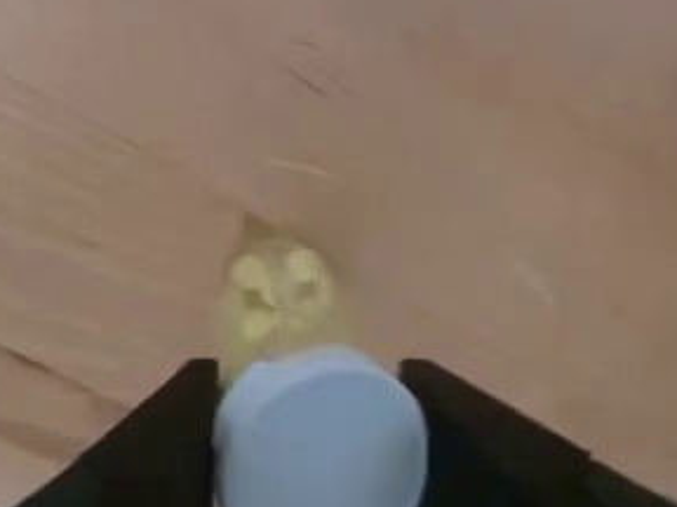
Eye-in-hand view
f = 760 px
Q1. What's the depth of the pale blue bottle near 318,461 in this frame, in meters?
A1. 0.087

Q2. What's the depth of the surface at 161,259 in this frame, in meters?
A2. 0.143

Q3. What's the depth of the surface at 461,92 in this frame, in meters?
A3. 0.147

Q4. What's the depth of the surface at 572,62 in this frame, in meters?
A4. 0.151

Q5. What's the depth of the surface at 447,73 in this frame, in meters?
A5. 0.146

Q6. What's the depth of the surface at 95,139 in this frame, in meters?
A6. 0.134

